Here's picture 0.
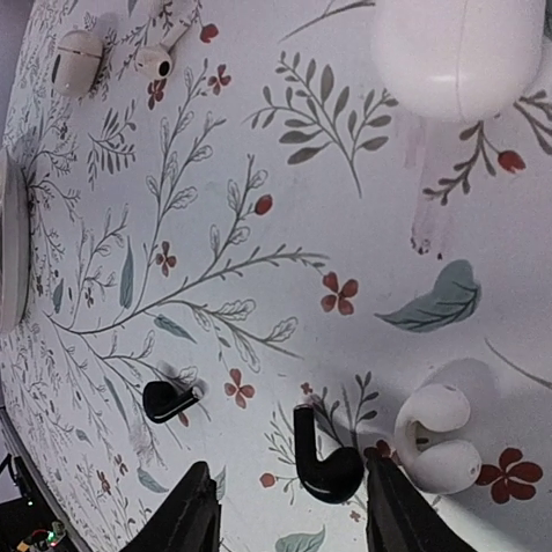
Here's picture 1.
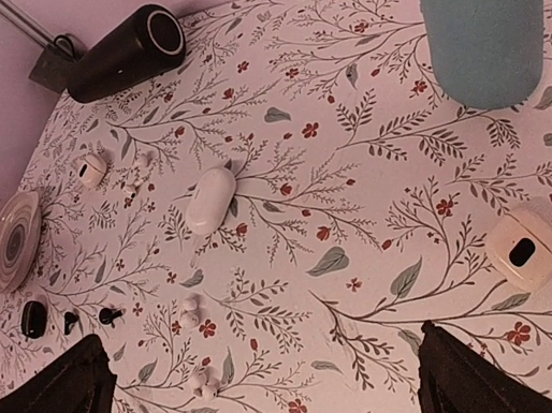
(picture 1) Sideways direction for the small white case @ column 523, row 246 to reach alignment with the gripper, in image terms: left.
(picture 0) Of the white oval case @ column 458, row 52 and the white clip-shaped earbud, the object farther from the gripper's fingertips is the white oval case.
